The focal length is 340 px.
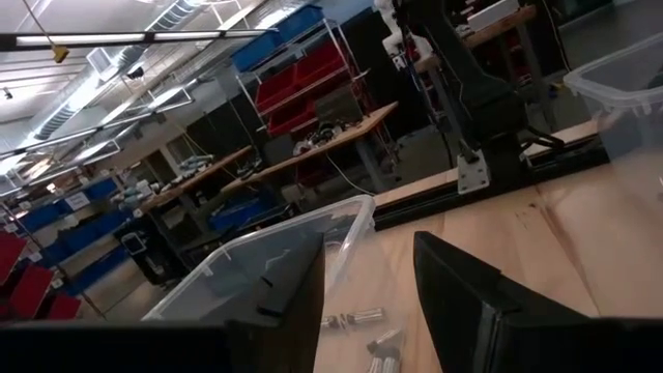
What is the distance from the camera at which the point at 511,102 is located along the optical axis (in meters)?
0.481

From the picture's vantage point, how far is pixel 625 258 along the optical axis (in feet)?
1.040

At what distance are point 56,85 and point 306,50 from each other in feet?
10.703

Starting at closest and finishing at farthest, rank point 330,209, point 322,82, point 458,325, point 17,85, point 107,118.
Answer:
1. point 458,325
2. point 330,209
3. point 322,82
4. point 17,85
5. point 107,118

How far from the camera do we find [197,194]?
352.5 centimetres

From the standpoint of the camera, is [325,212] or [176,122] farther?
[176,122]

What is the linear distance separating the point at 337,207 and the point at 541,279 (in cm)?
22.7

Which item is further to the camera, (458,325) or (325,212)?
(325,212)

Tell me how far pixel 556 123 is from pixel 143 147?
191.28 inches

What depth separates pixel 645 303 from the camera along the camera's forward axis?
271 mm

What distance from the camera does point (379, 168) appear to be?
2.933 meters

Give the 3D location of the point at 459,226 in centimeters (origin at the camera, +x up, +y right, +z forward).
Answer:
(-5.7, 19.4, 51.5)

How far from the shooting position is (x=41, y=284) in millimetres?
2702

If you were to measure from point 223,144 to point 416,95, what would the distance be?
237.4 cm

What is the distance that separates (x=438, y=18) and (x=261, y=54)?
10.325ft

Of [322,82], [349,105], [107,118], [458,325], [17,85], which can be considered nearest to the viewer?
[458,325]

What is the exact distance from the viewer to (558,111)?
273.5cm

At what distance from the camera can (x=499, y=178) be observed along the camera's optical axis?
531 mm

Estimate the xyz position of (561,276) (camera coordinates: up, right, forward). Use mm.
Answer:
(-88, 231, 336)

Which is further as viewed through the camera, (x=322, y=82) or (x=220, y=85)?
(x=220, y=85)

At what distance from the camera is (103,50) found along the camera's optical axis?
3.810 meters

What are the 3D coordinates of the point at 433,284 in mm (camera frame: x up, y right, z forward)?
(-25, 26, 86)

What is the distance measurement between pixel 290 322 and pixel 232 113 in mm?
4284
